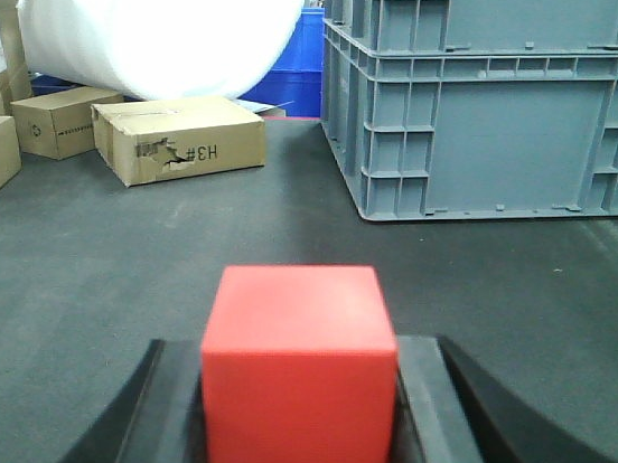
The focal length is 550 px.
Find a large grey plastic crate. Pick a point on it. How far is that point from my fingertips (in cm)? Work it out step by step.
Where the fingertips would meet: pixel (294, 360), depth: about 12.0 cm
Large grey plastic crate: pixel (447, 136), depth: about 76.7 cm
Ahead = object depth - fingertip depth = 76.7 - 12.0 = 64.7 cm
Right of the fingertips: about 21.1 cm
Down from the fingertips: about -14.8 cm
Distance = sqrt(ahead^2 + right^2 + down^2) = sqrt(64.7^2 + 21.1^2 + (-14.8)^2) = 69.6 cm
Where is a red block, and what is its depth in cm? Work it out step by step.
Position in the image: (300, 342)
Edges: (203, 383), (394, 383)
Span in the image = 394 - 203 = 191 px
Physical span: about 3.2 cm
Distance = focal length * physical span / span in the image = 550 * 3.2 / 191 = 9.2 cm
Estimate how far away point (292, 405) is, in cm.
9.3
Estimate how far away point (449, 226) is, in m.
0.810
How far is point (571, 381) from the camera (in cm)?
51.3
